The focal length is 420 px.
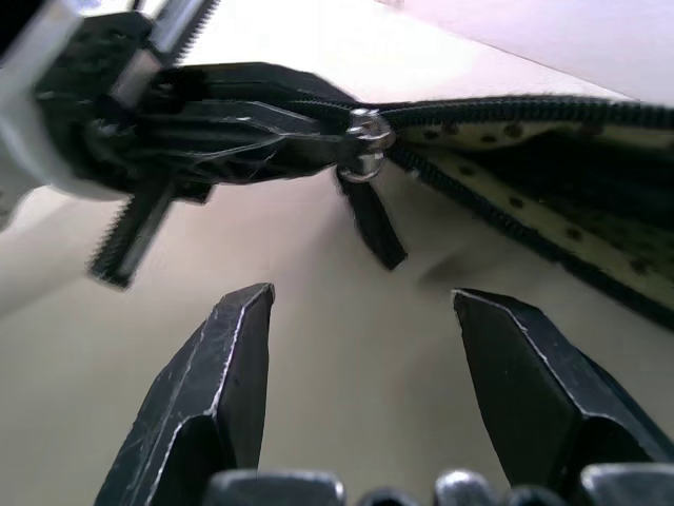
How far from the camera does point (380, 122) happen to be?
0.111 m

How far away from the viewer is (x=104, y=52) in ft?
0.392

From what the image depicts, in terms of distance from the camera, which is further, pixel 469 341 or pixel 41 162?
pixel 41 162

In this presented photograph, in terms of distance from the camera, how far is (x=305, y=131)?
113 mm

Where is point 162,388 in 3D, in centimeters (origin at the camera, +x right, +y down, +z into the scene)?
(-2.5, 2.0, 6.2)

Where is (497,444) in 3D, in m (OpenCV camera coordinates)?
(0.032, 0.036, 0.079)

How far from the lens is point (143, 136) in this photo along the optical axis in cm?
13.1

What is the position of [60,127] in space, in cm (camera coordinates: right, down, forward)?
(-8.3, -3.9, 12.6)

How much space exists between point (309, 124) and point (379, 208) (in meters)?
0.046

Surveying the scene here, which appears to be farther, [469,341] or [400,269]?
[400,269]

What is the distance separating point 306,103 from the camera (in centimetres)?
11.7

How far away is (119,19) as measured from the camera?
12.1 cm

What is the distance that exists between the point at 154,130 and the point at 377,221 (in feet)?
0.262

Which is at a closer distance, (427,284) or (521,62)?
(427,284)

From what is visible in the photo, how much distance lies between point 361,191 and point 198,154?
5.3 centimetres

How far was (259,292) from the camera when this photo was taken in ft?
0.290

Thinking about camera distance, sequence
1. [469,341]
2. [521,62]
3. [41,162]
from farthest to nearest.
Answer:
[521,62], [41,162], [469,341]

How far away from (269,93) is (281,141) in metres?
0.020

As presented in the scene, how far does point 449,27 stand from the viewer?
247 mm

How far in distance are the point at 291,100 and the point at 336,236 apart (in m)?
0.065

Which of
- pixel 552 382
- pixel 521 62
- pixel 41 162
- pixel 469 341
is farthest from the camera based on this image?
pixel 521 62

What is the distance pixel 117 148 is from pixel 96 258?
3.5 cm

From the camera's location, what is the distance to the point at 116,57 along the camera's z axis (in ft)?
0.391
